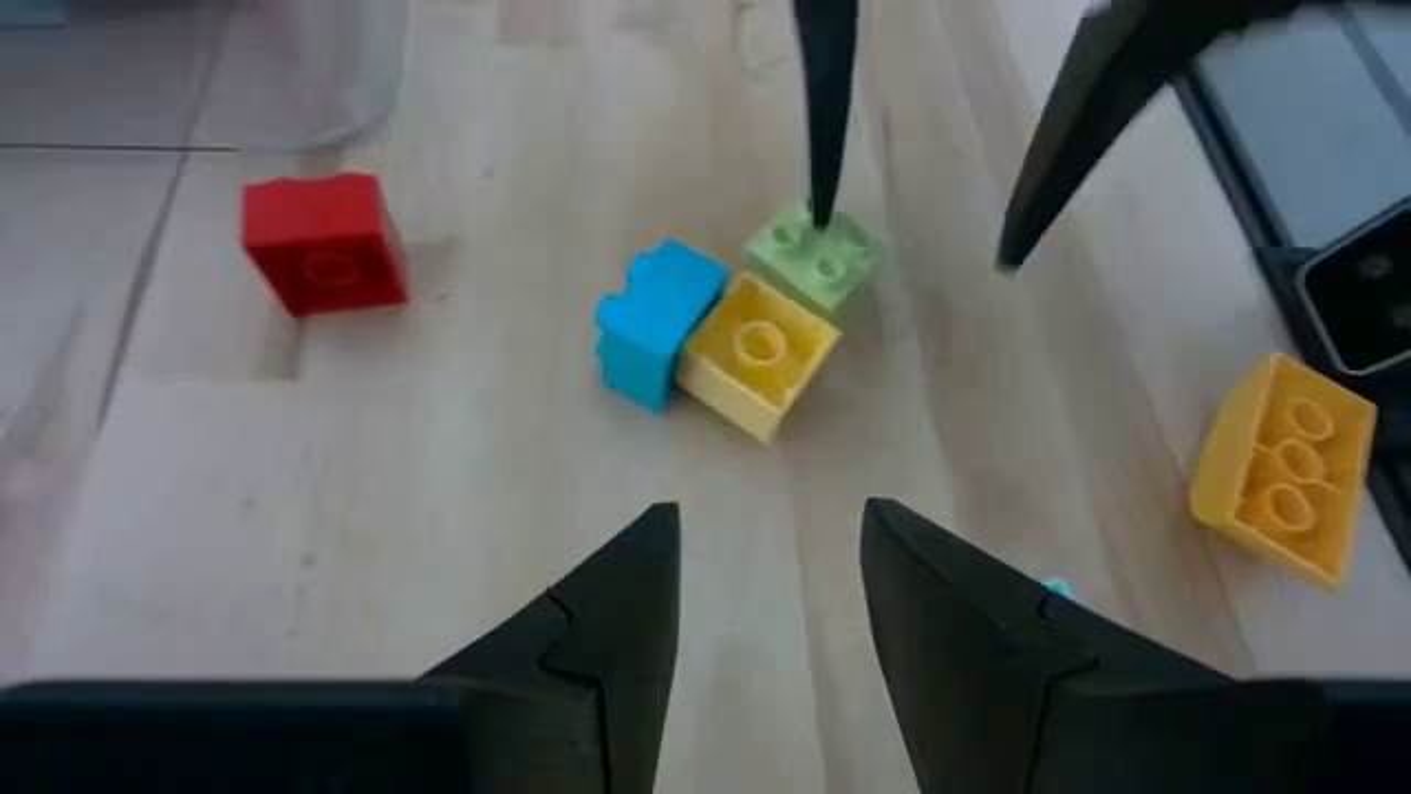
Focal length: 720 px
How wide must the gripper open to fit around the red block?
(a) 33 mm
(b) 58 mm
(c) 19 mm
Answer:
(a)
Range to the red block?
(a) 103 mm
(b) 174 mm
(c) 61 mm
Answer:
(b)
